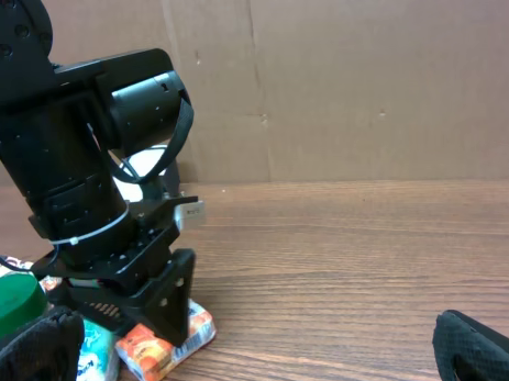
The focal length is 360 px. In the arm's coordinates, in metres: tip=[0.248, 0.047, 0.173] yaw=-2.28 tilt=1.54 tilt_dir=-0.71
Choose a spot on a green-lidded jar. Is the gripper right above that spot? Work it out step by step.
Green-lidded jar: pixel (6, 302)
Spot straight below the gripper: below the image
Gap right in the image ≈ -0.222 m
Gap up in the image ≈ 0.147 m
Image right, in the arm's axes = (cos(yaw), sin(yaw)) = (cos(-2.28), sin(-2.28)) = (-0.651, -0.759)
Image up, in the arm's axes = (-sin(yaw), cos(yaw)) = (0.759, -0.651)
Move = gap right × image right + gap up × image up = -0.222 × (-0.651, -0.759) + 0.147 × (0.759, -0.651) = (0.256, 0.073) m
New position = tip + move = (0.248, 0.047) + (0.256, 0.073) = (0.504, 0.120) m
Distance to move = √(0.256² + 0.073²) = 0.266 m
Lined up (within 0.02 m)? 0.266 ≥ 0.02, so no
